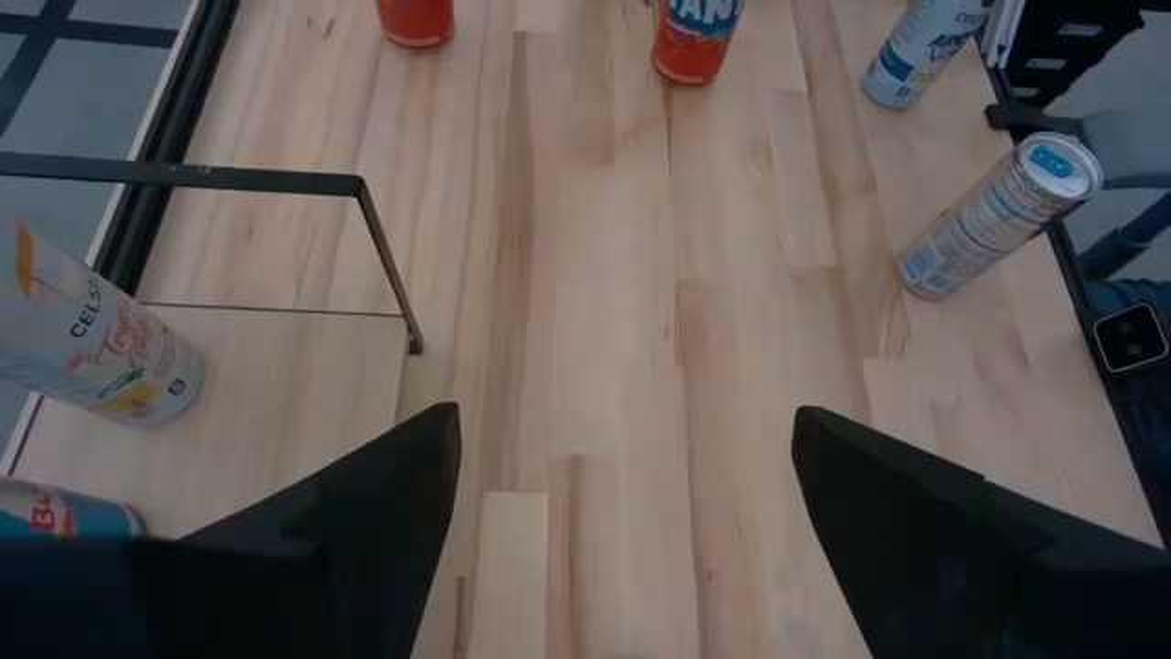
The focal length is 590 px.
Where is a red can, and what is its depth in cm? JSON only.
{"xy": [685, 37], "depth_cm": 49.3}
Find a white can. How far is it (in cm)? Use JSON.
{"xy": [92, 350], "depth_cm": 26.0}
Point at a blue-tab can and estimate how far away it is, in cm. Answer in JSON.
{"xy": [42, 511], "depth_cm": 23.9}
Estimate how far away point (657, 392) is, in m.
0.420
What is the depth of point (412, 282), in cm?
43.6
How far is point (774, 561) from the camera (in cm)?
38.1
